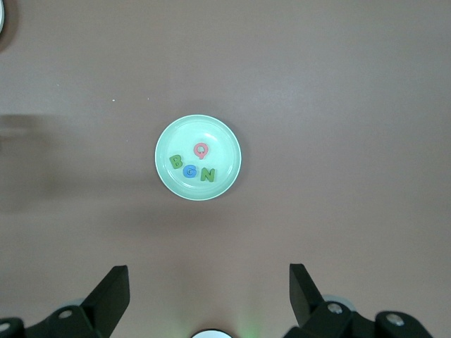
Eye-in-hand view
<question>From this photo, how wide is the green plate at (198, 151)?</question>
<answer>about 19.8 cm</answer>
